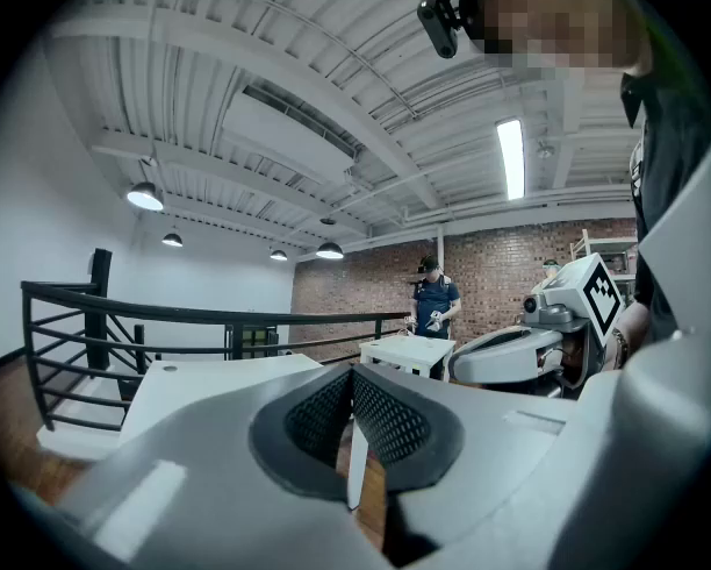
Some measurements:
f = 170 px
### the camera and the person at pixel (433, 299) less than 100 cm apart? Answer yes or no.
no

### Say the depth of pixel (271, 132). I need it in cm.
131.8 cm

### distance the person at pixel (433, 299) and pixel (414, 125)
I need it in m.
1.973 m

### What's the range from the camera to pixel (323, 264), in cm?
574.0 cm

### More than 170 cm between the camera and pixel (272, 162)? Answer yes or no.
yes

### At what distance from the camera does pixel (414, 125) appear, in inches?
58.1 in

